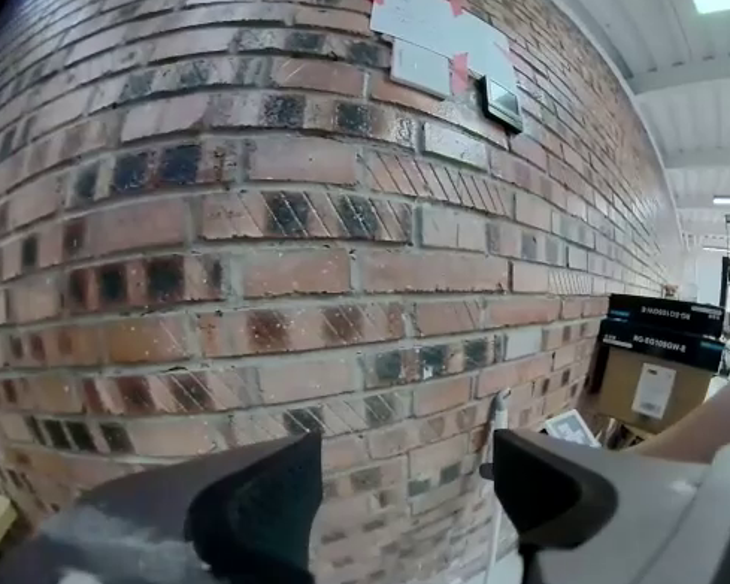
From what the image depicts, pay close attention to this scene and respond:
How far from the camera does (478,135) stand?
28.6 centimetres

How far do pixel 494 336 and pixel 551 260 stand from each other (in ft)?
0.68

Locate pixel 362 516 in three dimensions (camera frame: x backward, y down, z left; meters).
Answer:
(-0.273, 0.368, 0.021)

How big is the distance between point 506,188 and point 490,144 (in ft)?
0.25

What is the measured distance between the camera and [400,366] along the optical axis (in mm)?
275

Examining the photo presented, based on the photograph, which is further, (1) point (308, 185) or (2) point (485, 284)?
(2) point (485, 284)

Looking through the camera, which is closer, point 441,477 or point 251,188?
point 251,188

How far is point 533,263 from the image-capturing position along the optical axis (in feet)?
1.10

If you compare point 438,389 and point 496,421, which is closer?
point 438,389

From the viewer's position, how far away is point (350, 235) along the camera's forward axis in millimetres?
249

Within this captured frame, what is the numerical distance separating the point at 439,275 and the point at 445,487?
398 millimetres

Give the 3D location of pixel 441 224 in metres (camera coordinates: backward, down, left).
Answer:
(-0.278, -0.089, -0.096)

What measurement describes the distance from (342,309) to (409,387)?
0.14 metres

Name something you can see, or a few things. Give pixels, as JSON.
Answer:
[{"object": "broom", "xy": [496, 529]}]

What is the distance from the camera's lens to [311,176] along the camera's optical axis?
0.768 ft

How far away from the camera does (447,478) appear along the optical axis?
1.036 ft

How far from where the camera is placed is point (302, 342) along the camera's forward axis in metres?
0.24

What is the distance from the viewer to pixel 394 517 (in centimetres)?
29.0
